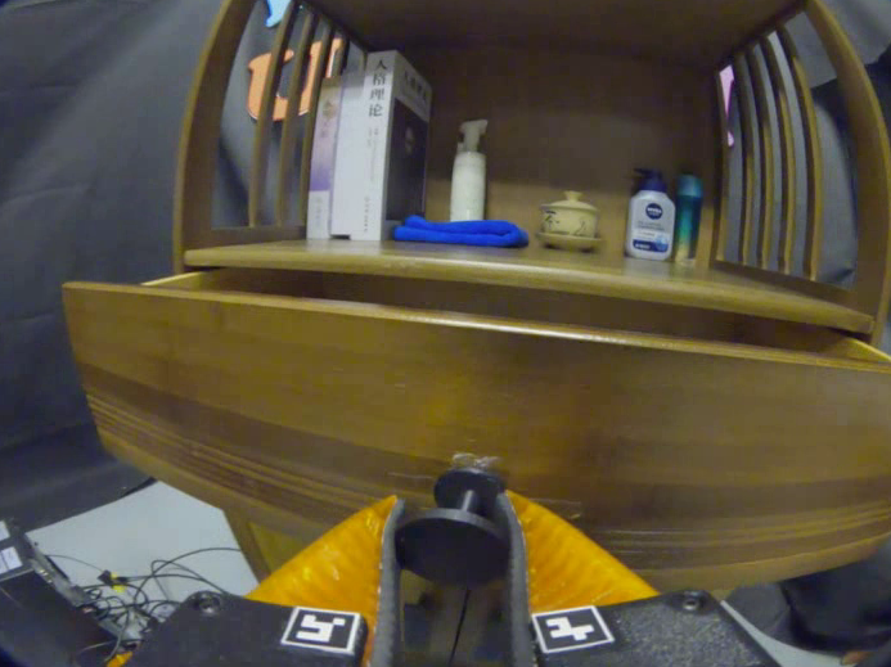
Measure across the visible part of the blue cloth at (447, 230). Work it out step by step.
Real size ≈ 14.1 cm
Opposite edges: (396, 228), (526, 235)
Size in the image = √((526 − 396)² + (235 − 228)²) = 130 px
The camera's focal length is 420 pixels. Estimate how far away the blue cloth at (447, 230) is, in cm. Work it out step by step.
Distance = focal length × real size ÷ size in the image = 420 × 14.1 ÷ 130 = 45.6 cm
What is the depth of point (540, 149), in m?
0.516
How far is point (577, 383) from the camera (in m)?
0.122
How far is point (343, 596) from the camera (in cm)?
7.6
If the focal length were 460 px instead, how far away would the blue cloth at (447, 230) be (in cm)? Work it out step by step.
Distance = focal length × real size ÷ size in the image = 460 × 14.1 ÷ 130 = 49.9 cm
